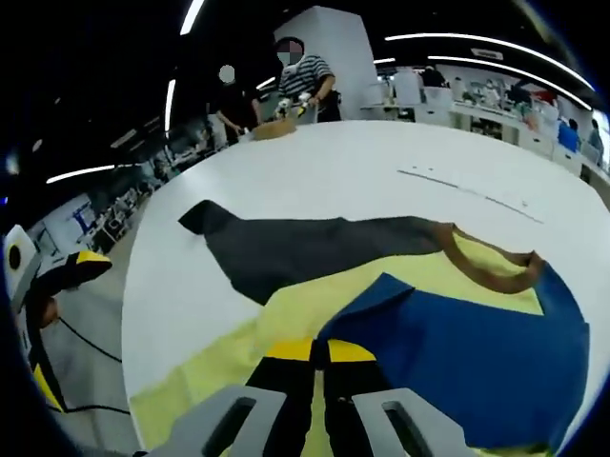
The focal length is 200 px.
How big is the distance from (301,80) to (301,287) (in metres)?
1.56

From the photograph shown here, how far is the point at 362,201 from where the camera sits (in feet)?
0.95

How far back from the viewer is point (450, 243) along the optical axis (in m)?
0.18

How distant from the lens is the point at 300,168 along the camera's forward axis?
47.1 cm

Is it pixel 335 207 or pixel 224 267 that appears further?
pixel 335 207

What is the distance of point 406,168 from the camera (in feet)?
1.14

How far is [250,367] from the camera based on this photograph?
0.13 metres

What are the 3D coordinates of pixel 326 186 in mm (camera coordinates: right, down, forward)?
(21, -105, 355)

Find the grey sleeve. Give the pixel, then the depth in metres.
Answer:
[305,253], 0.225 metres

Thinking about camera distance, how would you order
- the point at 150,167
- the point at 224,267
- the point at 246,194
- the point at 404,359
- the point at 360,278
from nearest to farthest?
the point at 404,359
the point at 360,278
the point at 224,267
the point at 246,194
the point at 150,167

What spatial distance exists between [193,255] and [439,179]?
0.44m

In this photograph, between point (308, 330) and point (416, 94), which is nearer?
point (308, 330)

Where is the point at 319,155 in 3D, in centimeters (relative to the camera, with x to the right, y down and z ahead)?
(1.3, -24.5, 52.3)

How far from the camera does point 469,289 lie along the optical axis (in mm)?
138

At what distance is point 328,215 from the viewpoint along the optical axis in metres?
0.28

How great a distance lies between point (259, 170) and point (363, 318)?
0.53 m

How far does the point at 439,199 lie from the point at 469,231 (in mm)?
81

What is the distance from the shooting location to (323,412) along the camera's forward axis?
98 millimetres

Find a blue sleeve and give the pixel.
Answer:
[477, 367]

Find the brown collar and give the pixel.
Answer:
[491,271]
